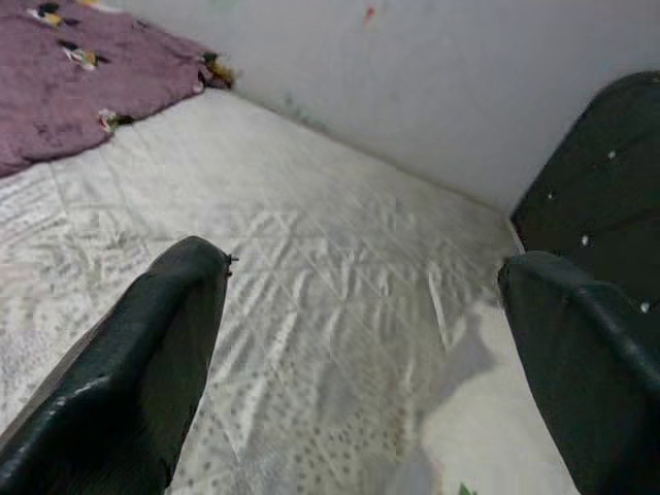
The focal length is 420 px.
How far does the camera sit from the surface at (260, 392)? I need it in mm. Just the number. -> 527
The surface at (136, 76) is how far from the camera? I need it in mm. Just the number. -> 1108
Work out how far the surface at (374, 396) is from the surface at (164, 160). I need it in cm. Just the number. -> 63.2
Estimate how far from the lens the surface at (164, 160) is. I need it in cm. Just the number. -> 87.9
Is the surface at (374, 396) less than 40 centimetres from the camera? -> no
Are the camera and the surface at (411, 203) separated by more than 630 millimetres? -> yes
